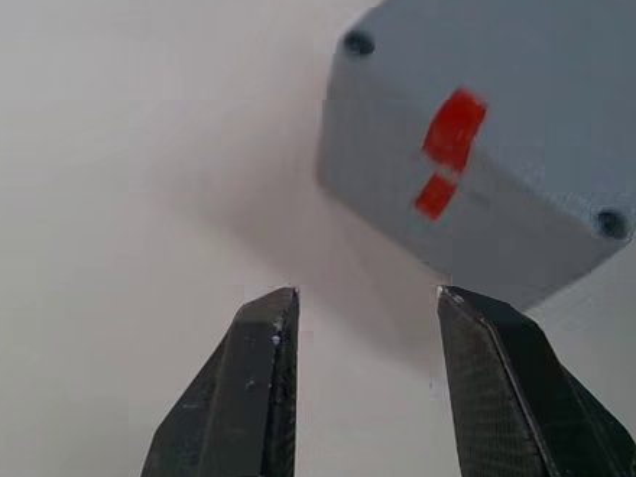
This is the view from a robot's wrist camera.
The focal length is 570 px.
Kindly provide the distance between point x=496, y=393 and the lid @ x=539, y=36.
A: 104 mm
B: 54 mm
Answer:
A
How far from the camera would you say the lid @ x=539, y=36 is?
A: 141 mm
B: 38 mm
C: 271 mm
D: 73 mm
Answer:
A
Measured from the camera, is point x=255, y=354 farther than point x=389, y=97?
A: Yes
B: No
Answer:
B
